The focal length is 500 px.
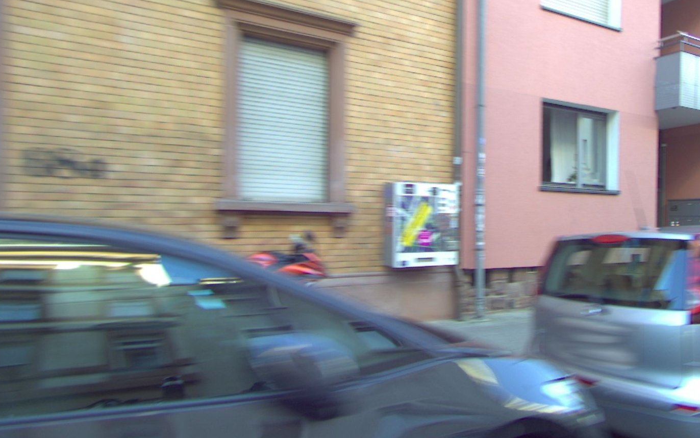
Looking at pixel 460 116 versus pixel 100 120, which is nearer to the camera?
pixel 100 120

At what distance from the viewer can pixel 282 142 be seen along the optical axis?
6053 millimetres

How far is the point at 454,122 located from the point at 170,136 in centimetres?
366

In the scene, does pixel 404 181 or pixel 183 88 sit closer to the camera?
pixel 183 88

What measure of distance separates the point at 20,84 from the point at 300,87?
273 cm

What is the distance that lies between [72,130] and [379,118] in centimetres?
331

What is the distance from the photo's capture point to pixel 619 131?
830cm

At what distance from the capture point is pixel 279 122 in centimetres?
603

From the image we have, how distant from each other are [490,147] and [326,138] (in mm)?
2477

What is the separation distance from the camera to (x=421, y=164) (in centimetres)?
669

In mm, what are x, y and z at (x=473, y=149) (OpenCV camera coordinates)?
(1743, -936, 6951)

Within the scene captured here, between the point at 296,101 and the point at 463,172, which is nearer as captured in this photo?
the point at 296,101

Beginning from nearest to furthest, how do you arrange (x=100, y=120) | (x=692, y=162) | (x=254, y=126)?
(x=100, y=120) → (x=254, y=126) → (x=692, y=162)

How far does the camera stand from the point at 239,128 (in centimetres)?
587

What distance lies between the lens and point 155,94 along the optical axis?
5.31m

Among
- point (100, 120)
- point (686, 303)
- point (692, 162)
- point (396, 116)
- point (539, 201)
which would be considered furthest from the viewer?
point (692, 162)

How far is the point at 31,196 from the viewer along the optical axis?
16.2 ft

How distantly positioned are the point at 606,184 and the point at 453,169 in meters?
3.44

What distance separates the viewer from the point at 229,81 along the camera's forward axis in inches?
220

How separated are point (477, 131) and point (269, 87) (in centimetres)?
285

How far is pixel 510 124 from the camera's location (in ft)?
23.8

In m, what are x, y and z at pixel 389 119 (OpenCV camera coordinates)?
(0.52, -1.24, 6.49)

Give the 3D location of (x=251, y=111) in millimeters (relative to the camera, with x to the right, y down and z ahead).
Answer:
(-1117, -1189, 5883)
